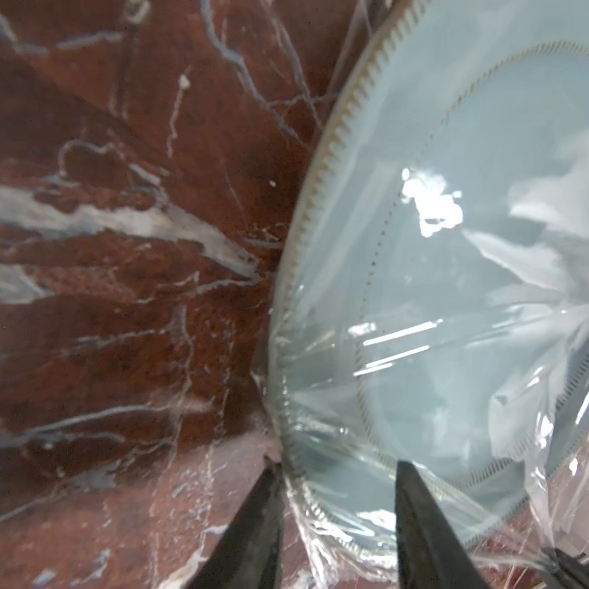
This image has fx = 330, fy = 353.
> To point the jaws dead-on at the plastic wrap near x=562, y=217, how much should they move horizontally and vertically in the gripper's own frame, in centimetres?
Right 8.6 cm / up 5.5 cm.
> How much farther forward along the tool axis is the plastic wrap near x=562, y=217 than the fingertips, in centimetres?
Approximately 6.4 cm.
